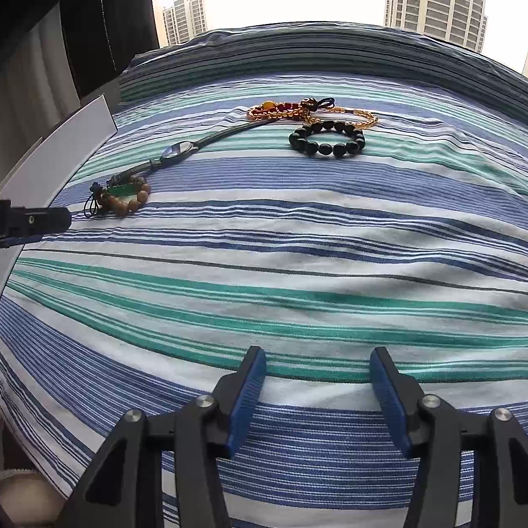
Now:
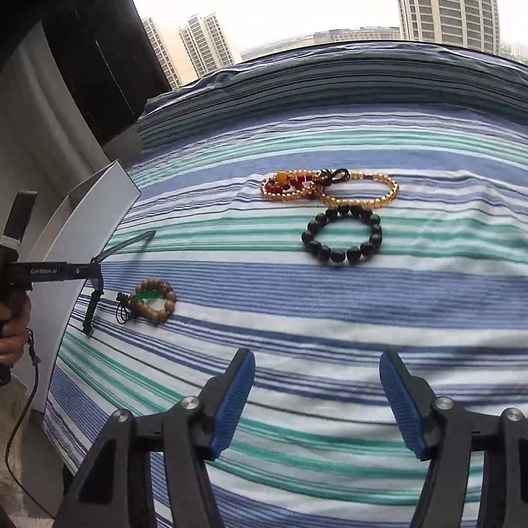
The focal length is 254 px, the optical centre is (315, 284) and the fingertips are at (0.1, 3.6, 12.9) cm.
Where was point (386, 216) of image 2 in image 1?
[367, 134]
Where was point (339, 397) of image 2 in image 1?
[333, 252]
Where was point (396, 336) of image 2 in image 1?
[385, 205]
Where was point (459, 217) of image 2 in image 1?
[432, 143]
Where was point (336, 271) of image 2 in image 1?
[323, 161]
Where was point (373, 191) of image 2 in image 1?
[354, 119]
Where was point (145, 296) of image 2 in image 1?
[118, 192]
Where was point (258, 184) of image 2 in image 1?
[243, 112]
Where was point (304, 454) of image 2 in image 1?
[296, 319]
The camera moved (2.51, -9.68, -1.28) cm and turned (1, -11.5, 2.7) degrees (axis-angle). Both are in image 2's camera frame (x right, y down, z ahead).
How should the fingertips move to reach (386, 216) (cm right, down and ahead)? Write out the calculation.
Match in image 1: (367, 134)
Lens distortion: too large to triangulate
Depth ~ 24.0 cm
Right of the camera ~ 7.1 cm
Down from the camera ~ -6.8 cm
Offset = (right, down, depth) - fingertips = (7.1, -6.8, 24.0) - (0.1, 3.6, 12.9) = (7.0, -10.4, 11.1) cm
Between the fingers? no
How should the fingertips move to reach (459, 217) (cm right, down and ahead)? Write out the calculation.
Match in image 1: (432, 143)
Lens distortion: too large to triangulate
Depth ~ 21.9 cm
Right of the camera ~ 14.4 cm
Down from the camera ~ -6.7 cm
Offset = (right, down, depth) - fingertips = (14.4, -6.7, 21.9) - (0.1, 3.6, 12.9) = (14.3, -10.3, 9.0) cm
Between the fingers? no
